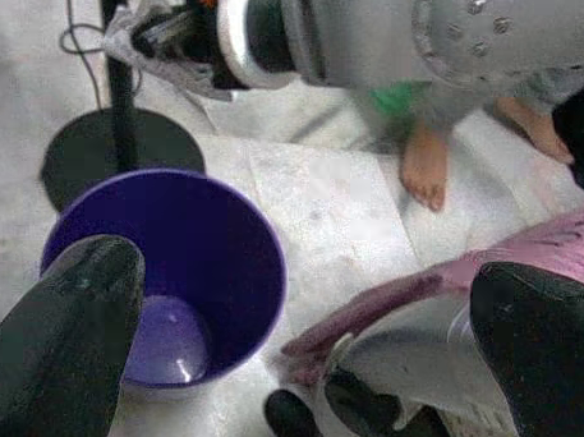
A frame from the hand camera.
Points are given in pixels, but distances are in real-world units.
pixel <97, 79>–pixel <547, 194> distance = 1042 mm
pixel <202, 429> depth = 757 mm
estimated depth of pixel <206, 138> = 1024 mm
